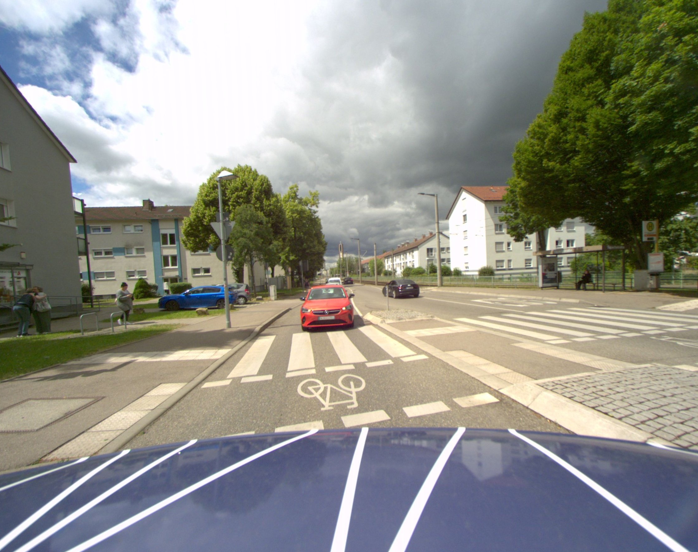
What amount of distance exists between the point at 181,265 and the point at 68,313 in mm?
17525

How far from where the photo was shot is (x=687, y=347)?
5414 mm

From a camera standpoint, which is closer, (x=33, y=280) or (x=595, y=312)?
(x=595, y=312)

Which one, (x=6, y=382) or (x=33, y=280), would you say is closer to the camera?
(x=6, y=382)

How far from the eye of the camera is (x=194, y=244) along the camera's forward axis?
29.7 meters

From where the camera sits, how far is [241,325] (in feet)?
37.5

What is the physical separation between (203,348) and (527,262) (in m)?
46.7

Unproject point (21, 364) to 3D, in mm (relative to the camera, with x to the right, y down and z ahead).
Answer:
(-7061, 1939, 6610)

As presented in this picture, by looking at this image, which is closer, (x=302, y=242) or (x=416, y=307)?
(x=416, y=307)

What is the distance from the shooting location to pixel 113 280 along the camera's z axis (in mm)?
34840

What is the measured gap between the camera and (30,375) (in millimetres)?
5581

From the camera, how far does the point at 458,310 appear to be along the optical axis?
12486 millimetres

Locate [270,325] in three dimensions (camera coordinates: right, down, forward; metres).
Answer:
(-3.06, 1.97, 11.48)

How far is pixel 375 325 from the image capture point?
960 cm

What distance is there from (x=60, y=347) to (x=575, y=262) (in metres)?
48.7

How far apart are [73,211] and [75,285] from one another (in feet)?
15.6

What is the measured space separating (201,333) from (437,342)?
7.67m

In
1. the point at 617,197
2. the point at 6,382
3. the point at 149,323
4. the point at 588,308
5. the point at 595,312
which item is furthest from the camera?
the point at 617,197

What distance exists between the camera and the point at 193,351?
749cm

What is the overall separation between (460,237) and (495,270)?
13.0 m

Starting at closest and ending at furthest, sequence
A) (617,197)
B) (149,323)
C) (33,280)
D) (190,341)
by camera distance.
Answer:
1. (190,341)
2. (149,323)
3. (617,197)
4. (33,280)

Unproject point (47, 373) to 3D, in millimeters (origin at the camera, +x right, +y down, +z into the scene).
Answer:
(-5669, 1853, 5727)

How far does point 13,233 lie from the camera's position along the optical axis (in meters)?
15.2
